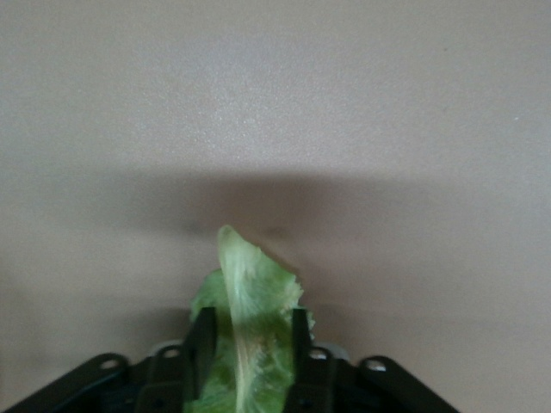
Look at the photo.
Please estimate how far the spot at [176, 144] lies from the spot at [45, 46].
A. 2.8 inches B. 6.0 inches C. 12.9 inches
A.
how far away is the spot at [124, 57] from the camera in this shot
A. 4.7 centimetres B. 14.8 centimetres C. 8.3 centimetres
B.
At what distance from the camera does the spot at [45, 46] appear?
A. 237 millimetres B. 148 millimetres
B.
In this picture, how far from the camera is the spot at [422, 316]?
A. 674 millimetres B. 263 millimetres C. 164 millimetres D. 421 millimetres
C.
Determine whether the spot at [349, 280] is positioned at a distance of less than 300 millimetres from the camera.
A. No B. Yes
B.
